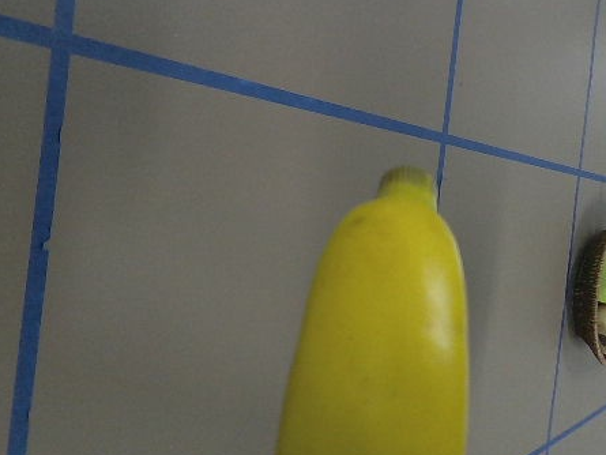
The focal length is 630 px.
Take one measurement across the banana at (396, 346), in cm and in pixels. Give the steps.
Physical span: about 3.4 cm
Opposite edges: (299, 338), (467, 353)
Apparent span = sqrt((467 - 299)^2 + (353 - 338)^2) = 169 px
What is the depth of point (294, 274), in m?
0.467
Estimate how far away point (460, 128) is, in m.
0.634
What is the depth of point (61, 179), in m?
0.325
